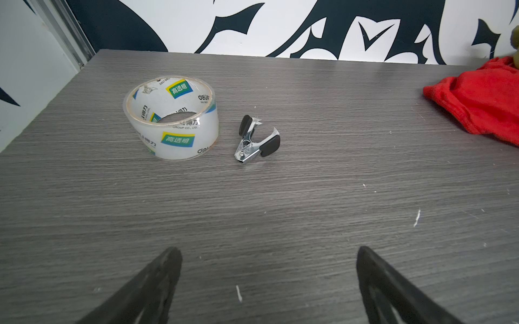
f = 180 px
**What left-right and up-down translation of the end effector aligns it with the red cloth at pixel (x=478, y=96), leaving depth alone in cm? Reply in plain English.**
Aligning the claw with the red cloth at pixel (x=478, y=96) in the gripper's own frame takes 36.4 centimeters right and 3.4 centimeters up.

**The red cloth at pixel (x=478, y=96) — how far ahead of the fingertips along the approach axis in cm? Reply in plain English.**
Counting only the direction the gripper points, the red cloth at pixel (x=478, y=96) is ahead of the jaw tips by 24.9 centimeters.

